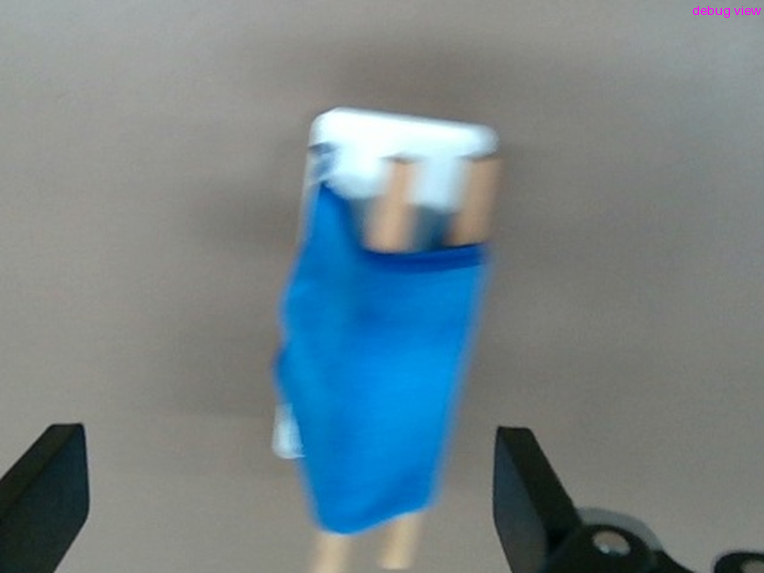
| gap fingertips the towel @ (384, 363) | 181 mm. |
